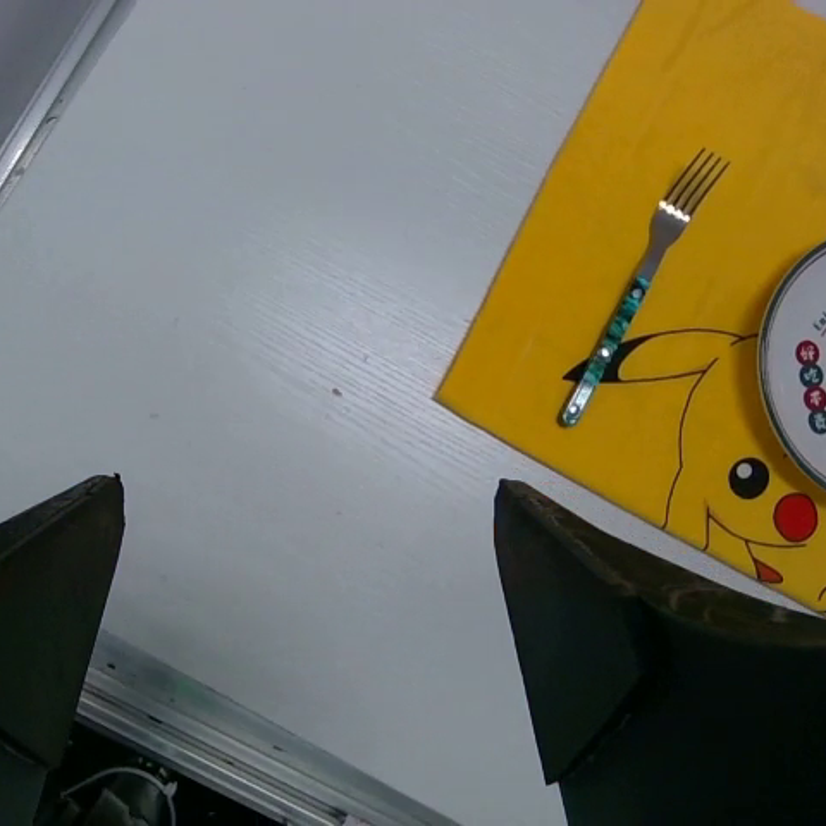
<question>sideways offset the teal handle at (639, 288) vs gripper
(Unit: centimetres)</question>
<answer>22 cm to the right</answer>
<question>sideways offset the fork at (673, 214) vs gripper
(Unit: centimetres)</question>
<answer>25 cm to the right</answer>
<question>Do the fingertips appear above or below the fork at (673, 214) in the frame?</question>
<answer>below</answer>
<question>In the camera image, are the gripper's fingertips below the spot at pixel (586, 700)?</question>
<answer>no</answer>
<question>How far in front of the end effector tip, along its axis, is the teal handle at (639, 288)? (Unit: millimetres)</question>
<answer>approximately 284 mm</answer>
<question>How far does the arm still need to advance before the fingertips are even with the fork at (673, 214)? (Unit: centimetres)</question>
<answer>approximately 33 cm</answer>
